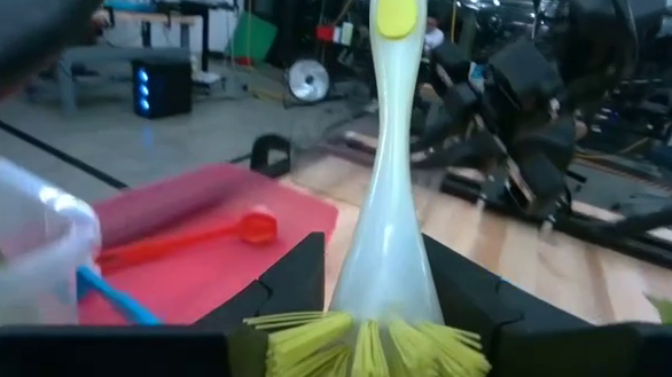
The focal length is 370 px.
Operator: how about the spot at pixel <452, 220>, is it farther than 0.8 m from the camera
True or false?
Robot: false
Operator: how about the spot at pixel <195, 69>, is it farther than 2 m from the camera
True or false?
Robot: true
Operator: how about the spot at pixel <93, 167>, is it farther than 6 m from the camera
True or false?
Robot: false
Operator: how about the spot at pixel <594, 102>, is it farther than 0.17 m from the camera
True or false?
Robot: true
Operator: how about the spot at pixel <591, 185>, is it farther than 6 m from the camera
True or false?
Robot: false
